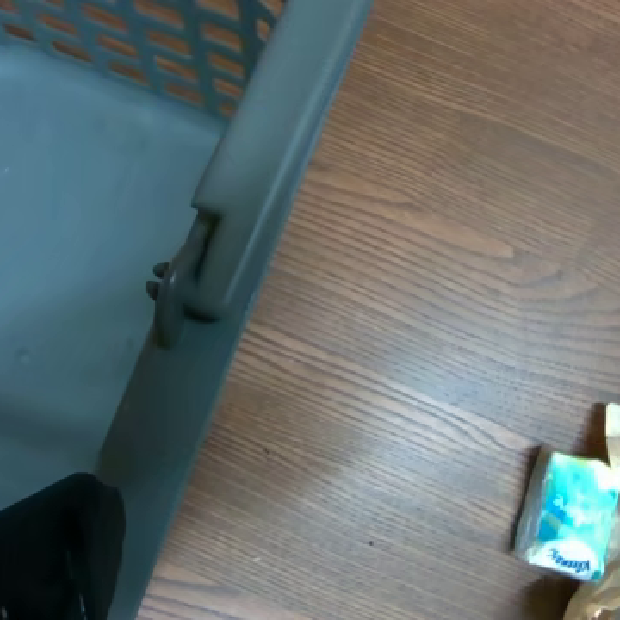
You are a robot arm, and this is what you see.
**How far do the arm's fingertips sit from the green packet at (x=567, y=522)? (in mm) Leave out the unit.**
297

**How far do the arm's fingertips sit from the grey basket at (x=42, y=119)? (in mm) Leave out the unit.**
400

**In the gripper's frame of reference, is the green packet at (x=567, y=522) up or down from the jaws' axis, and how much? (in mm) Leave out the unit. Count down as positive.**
200

